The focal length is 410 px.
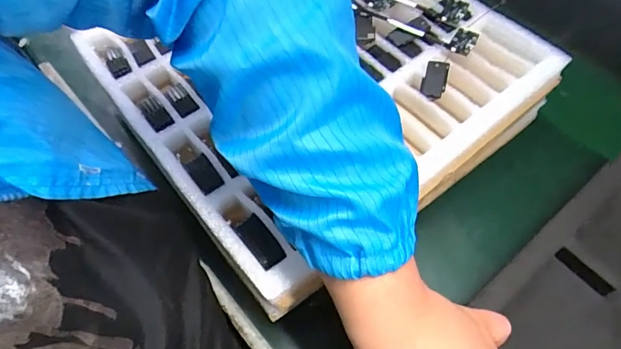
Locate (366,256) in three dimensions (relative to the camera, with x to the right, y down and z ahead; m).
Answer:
(0.029, 0.043, 0.214)

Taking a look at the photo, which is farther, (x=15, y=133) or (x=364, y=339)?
(x=364, y=339)

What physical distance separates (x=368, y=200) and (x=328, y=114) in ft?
0.16

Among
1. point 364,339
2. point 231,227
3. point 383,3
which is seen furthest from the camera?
point 383,3

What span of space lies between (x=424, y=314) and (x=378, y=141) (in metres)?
0.10

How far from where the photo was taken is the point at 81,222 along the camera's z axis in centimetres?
23.8

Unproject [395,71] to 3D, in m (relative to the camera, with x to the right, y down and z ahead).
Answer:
(0.078, -0.095, 0.380)

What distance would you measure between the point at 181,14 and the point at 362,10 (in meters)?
0.27

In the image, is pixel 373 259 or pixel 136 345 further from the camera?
pixel 136 345

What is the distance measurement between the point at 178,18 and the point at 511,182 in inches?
14.71

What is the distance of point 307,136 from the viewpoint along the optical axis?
204 millimetres

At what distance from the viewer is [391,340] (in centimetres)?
22.7

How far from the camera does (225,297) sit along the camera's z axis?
0.37m

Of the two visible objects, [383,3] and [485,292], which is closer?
[485,292]

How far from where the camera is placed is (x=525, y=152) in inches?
17.67

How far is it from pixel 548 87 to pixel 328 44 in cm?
28.6

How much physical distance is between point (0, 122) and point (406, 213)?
20.4 centimetres

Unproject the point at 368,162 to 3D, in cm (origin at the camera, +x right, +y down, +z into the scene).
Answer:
(3.0, -0.6, 21.4)

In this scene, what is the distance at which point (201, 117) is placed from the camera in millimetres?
358

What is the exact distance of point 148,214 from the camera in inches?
12.41

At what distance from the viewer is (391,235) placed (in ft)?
0.71

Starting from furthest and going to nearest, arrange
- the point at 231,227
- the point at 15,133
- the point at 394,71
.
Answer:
the point at 394,71
the point at 231,227
the point at 15,133

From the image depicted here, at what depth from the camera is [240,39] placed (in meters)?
0.19
